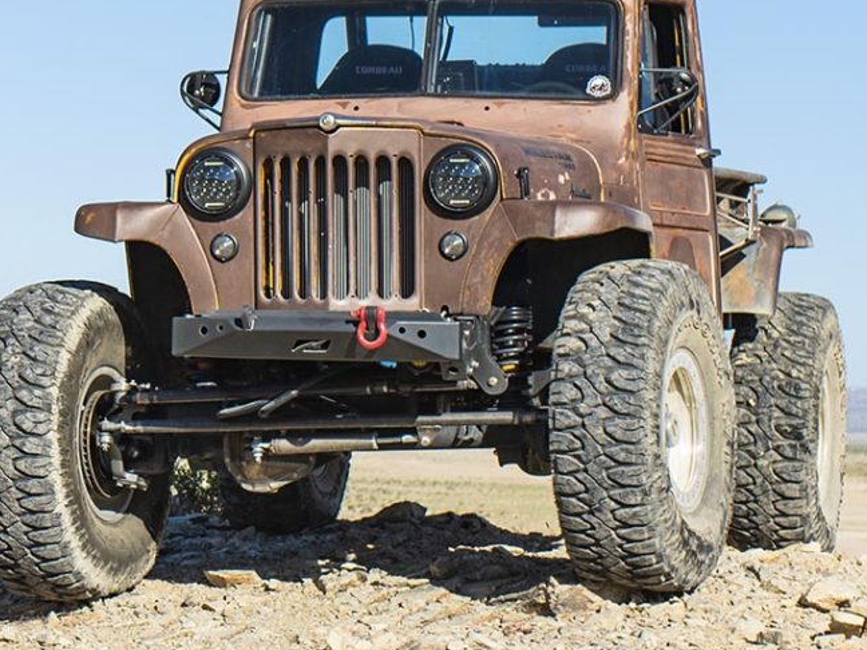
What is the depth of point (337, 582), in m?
9.852
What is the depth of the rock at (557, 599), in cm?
884.4
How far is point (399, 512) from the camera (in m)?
12.383
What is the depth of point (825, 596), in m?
8.766
